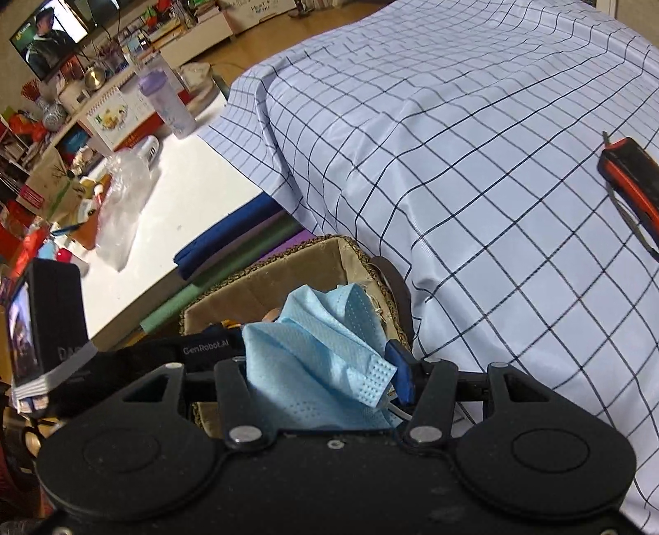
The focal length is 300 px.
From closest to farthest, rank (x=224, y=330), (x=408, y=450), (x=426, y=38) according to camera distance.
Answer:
1. (x=408, y=450)
2. (x=224, y=330)
3. (x=426, y=38)

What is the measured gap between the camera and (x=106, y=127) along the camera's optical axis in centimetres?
54.2

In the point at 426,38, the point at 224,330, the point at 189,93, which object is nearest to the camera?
the point at 224,330

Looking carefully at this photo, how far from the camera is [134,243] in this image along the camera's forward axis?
49.4cm

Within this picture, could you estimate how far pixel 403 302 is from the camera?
0.271 meters

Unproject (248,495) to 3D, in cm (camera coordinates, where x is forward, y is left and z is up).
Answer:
(3.9, 1.5, -3.7)

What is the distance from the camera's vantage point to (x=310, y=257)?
34.3 centimetres

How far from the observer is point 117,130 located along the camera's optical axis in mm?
564

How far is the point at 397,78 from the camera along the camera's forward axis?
13.68 inches

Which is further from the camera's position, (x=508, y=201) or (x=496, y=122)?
(x=496, y=122)

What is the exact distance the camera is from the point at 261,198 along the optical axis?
43.0 centimetres

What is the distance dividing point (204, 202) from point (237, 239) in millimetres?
105

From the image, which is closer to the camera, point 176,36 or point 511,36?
point 511,36

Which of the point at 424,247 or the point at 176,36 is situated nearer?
the point at 424,247

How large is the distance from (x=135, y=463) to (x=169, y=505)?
13mm

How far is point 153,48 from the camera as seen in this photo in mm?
1668

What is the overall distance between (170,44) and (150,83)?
2036 millimetres

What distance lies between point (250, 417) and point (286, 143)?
416 millimetres

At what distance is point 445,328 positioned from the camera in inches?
9.35

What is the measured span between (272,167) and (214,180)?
5.12 inches

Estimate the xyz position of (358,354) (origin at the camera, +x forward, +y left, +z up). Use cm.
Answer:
(11.3, -0.8, -3.2)

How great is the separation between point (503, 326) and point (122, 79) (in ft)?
2.895

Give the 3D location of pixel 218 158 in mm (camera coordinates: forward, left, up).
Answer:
(528, 227, 213)
